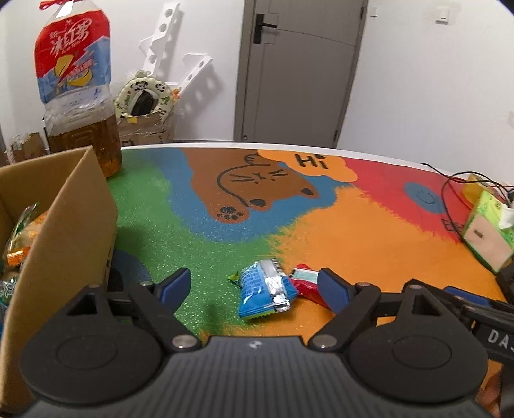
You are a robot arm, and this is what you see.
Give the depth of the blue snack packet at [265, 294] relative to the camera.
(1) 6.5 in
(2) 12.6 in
1
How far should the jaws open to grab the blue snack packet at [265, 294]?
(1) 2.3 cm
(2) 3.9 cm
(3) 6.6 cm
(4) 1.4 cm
2
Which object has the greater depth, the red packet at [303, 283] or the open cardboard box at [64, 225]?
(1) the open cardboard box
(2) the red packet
2
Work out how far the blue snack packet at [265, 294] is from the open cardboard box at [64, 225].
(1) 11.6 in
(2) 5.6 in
2
